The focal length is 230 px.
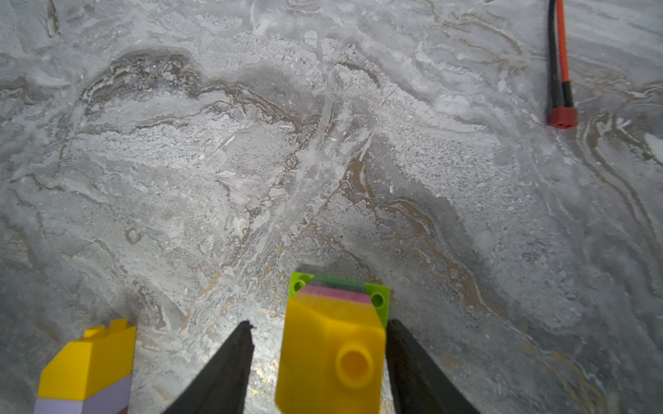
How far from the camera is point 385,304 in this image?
0.142 metres

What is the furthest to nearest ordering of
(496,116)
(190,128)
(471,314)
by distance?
(190,128) → (496,116) → (471,314)

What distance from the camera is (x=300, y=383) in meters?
0.070

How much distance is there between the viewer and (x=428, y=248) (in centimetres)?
15.6

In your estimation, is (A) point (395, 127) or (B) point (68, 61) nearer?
(A) point (395, 127)

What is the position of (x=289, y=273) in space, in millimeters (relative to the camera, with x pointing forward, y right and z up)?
(163, -23, -47)

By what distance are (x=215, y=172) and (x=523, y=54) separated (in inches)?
9.82

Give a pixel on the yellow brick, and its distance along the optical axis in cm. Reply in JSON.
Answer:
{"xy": [329, 358], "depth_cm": 6.4}

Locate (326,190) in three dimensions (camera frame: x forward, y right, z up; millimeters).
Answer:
(171, 4, 8)

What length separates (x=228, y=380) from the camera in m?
0.072

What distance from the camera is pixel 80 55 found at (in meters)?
0.223

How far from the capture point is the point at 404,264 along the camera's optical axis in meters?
0.156

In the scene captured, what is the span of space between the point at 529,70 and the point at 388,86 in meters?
0.102

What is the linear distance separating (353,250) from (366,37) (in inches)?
6.39

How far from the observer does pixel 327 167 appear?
174mm

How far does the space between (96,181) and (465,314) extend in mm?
296

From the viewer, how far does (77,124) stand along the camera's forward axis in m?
0.208
